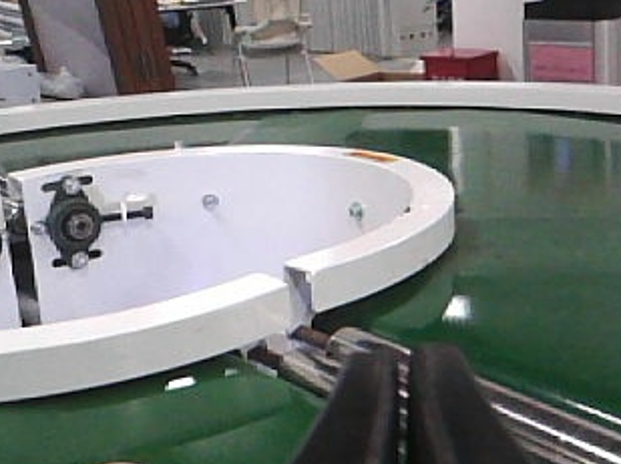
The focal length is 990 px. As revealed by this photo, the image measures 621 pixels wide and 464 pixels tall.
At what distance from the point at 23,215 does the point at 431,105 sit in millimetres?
773

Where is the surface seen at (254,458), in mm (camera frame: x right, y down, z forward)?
(-30, 123, 554)

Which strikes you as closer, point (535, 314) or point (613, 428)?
point (613, 428)

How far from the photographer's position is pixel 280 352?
0.691m

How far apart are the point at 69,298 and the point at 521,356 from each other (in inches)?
26.64

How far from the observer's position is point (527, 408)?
22.74 inches

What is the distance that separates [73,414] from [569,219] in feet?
1.714

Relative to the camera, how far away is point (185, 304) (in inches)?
26.97

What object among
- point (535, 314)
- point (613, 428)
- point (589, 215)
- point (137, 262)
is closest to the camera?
point (613, 428)

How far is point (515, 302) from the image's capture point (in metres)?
0.748

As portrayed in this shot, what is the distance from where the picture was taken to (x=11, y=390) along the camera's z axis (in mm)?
640

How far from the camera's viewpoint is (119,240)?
1.194 meters

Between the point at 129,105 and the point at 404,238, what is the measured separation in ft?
3.491

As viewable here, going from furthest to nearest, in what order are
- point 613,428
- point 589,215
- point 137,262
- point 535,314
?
point 137,262, point 589,215, point 535,314, point 613,428

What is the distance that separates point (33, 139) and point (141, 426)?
3.639 ft

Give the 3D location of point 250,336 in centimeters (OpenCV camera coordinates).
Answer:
(-4.1, 7.1, 69.1)

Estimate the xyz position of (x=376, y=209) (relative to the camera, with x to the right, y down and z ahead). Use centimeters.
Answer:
(7.1, -2.4, 106.0)

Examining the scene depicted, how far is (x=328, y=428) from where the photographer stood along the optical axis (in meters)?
0.098

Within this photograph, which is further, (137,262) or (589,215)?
(137,262)

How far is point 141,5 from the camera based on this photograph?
85.34 inches

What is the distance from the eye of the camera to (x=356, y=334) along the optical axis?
708 millimetres

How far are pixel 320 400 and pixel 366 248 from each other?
0.185m
